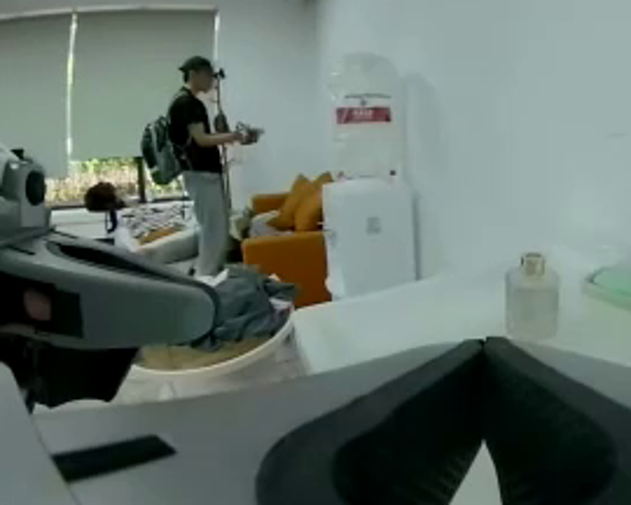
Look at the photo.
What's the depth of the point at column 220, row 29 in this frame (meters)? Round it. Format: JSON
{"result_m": 3.66}

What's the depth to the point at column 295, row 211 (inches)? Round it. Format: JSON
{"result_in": 108}

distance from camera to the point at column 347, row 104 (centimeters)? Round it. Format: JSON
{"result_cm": 123}

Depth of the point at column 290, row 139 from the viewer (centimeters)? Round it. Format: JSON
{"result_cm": 397}

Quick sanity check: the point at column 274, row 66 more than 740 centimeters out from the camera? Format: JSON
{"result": false}

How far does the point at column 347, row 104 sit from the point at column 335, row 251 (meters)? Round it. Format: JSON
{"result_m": 0.55}

